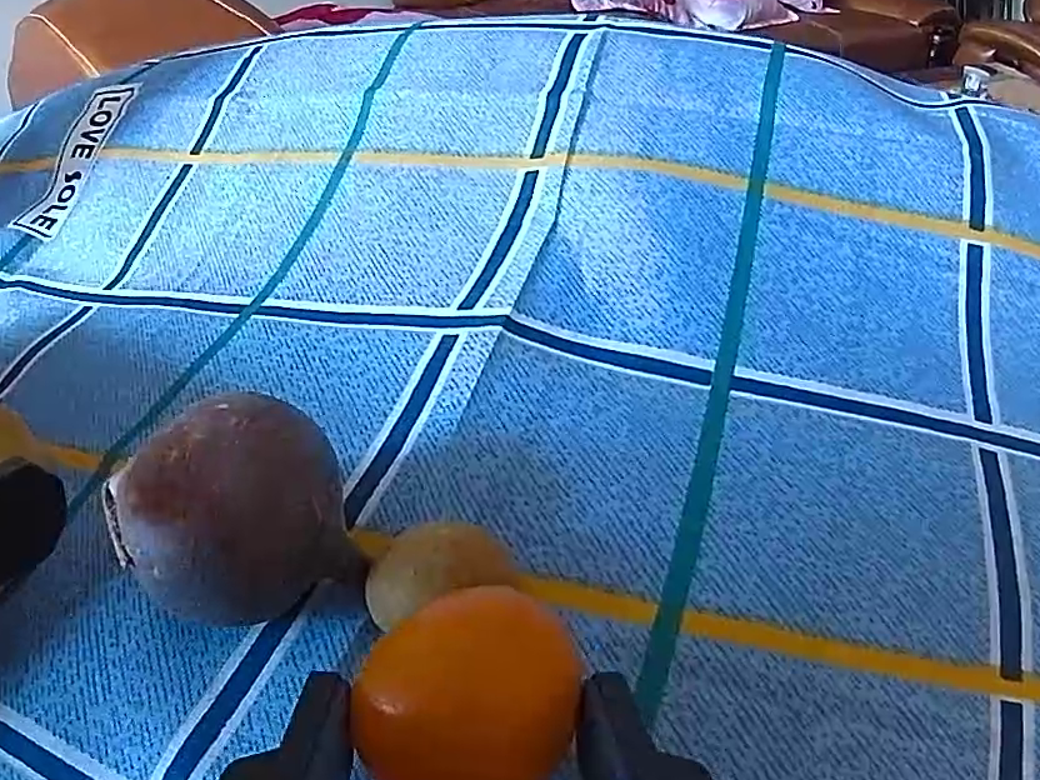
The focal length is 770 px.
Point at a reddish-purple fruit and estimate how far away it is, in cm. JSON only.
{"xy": [231, 505], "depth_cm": 13.5}
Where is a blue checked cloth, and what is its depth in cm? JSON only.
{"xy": [1009, 460], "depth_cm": 16.5}
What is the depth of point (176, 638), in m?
0.160
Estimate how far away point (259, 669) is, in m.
0.153
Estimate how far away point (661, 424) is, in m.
0.188
